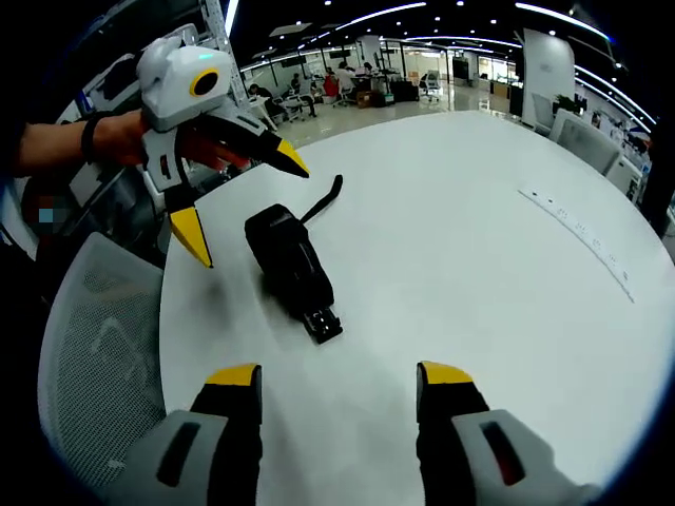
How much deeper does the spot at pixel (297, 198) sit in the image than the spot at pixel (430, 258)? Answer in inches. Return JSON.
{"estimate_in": 4.7}
